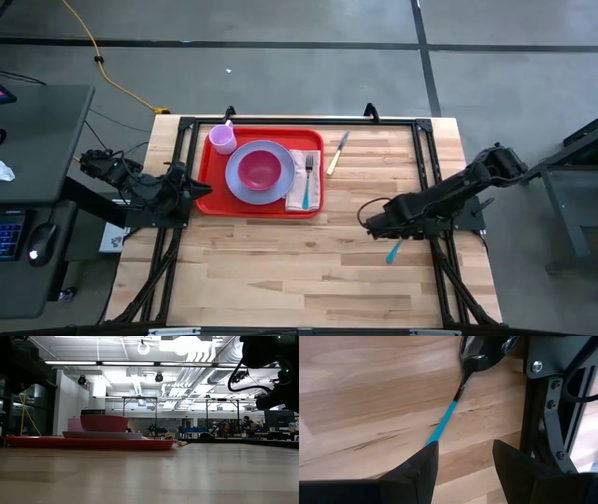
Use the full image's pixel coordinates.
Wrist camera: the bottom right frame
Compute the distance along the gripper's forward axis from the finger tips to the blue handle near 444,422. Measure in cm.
4.2 centimetres
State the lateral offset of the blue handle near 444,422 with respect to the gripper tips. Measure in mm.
left by 17 millimetres
